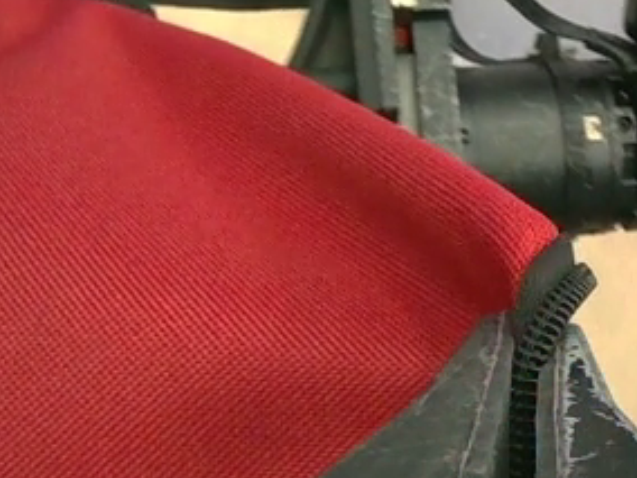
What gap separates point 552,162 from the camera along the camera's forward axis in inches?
10.44

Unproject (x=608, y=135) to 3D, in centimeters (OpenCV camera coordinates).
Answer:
(8.2, -2.9, 26.5)

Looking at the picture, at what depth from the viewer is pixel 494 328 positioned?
13.5 centimetres

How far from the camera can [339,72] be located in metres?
0.26

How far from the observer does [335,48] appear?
0.27m

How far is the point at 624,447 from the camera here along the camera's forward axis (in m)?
0.09

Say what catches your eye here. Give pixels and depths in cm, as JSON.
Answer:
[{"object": "black zipper teeth", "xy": [523, 389], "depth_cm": 11.1}]

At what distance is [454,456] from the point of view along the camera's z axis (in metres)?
0.09

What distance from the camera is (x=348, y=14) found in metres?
0.26

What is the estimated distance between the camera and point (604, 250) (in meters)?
0.48
